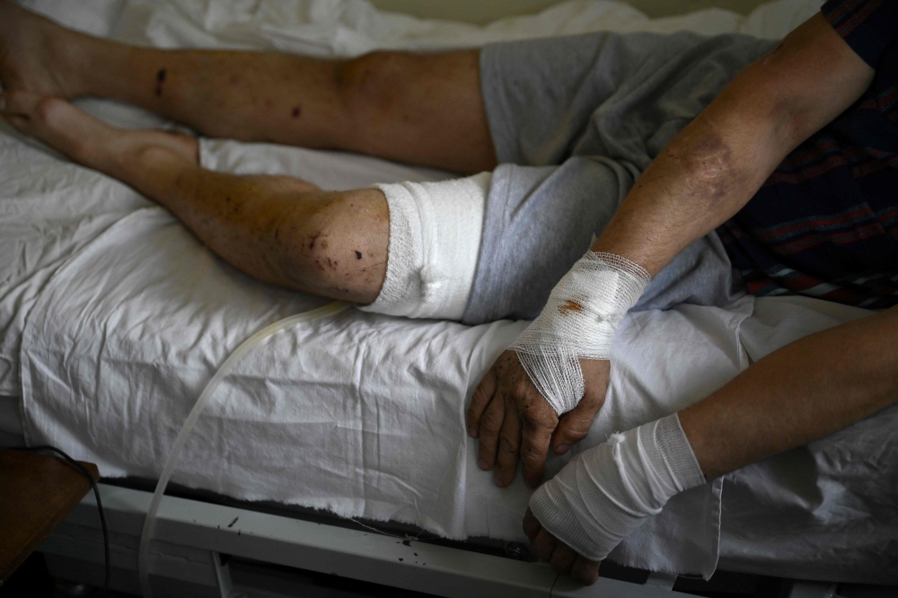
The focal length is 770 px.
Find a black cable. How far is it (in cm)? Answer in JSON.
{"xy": [94, 493], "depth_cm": 81.6}
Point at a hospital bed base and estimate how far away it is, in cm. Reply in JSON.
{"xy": [294, 547], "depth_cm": 77.2}
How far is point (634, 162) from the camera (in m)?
0.86
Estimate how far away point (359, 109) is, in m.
1.05
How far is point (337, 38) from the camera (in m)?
1.14
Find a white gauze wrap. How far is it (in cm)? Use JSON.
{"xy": [616, 487], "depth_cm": 66.6}
